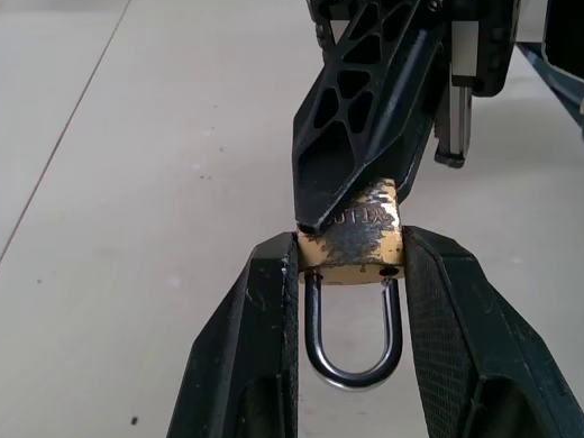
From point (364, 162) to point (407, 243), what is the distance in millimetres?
20

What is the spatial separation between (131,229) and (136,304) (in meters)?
0.052

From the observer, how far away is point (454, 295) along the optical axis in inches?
2.67

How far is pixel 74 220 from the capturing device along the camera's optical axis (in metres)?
0.268

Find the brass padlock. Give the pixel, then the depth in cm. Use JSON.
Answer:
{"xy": [352, 239], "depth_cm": 9.3}

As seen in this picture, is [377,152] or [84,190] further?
[84,190]

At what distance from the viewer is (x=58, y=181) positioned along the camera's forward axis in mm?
292

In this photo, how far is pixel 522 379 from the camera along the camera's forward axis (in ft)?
0.186

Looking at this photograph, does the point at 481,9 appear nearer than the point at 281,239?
No

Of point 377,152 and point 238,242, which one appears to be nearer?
point 377,152

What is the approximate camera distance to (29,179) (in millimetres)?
293

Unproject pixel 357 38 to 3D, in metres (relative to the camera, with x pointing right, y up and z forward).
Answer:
(0.018, 0.048, 0.116)

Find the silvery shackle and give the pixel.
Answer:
(353, 331)

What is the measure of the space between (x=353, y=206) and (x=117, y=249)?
0.629 feet

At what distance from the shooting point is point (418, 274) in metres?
0.086

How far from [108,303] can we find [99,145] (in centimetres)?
13.4

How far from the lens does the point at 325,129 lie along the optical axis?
4.00 inches

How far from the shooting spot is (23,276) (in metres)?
0.242

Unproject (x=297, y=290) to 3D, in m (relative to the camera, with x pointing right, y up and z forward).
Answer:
(0.001, -0.014, 0.086)
